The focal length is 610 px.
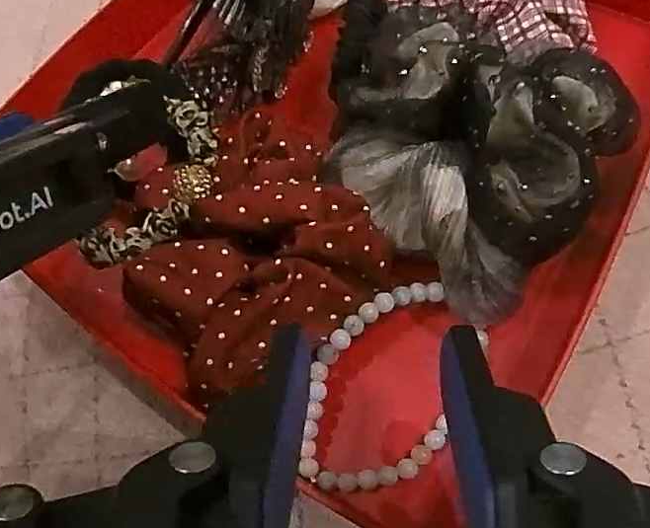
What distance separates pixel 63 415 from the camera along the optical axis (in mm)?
198

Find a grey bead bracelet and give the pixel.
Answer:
(369,479)

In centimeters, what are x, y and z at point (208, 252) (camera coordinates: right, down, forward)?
(-3.4, -0.3, 17.6)

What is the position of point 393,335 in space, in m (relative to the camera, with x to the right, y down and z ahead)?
(0.021, 0.022, 0.185)

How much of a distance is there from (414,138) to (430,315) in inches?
2.13

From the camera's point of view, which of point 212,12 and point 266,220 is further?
point 212,12

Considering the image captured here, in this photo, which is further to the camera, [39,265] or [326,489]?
[39,265]

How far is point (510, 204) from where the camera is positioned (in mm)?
156

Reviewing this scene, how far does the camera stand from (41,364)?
208mm

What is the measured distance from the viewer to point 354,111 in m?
0.185

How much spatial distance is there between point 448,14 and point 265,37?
2.76 inches

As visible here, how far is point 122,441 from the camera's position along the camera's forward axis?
0.619ft

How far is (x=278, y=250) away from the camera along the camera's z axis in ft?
0.573

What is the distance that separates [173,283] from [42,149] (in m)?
0.073

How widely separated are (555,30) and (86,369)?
8.47 inches

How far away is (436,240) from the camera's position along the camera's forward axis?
0.550 feet

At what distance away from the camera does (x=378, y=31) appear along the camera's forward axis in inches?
7.44

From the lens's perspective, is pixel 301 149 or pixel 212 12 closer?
pixel 301 149
